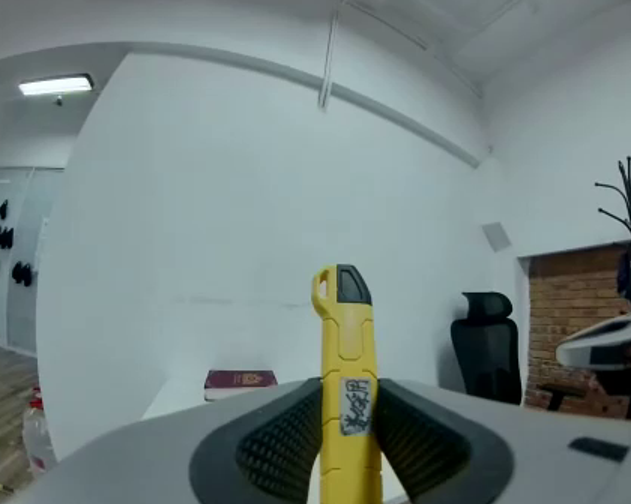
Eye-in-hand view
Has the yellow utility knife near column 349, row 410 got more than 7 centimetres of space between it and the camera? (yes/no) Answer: yes
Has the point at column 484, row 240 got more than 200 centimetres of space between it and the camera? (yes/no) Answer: no
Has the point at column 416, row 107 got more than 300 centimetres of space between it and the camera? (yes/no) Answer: no
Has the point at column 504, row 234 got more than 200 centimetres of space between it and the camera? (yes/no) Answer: no
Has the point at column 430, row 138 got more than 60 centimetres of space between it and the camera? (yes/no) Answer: yes
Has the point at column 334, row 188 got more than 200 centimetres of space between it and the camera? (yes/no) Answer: no
